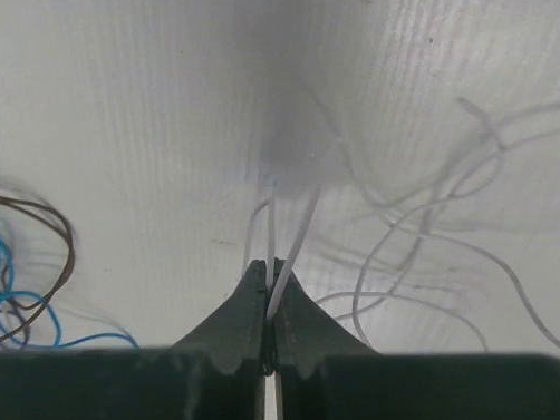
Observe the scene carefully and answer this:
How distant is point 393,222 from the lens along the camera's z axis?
0.17 metres

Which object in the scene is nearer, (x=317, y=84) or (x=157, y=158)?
(x=317, y=84)

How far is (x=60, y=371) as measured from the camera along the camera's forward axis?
0.106ft

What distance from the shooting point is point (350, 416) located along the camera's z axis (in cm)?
3.0

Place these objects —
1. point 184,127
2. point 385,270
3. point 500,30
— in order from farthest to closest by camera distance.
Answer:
1. point 385,270
2. point 184,127
3. point 500,30

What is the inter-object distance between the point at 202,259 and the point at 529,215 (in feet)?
0.43

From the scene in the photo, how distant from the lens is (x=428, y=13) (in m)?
0.13

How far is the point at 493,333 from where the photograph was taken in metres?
0.20

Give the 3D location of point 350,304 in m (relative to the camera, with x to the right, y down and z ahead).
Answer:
(0.032, 0.043, 0.197)

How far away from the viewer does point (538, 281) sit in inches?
7.06

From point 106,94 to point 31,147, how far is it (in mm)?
42

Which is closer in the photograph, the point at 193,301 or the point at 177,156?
the point at 177,156

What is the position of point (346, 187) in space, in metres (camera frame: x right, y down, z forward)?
(0.025, -0.008, 0.165)

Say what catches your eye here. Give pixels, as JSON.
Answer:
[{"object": "thin white cable", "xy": [300, 238]}]

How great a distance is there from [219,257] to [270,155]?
2.16 inches

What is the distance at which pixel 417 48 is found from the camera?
0.14 m

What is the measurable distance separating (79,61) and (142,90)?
0.02 metres

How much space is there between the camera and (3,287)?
21.2 cm
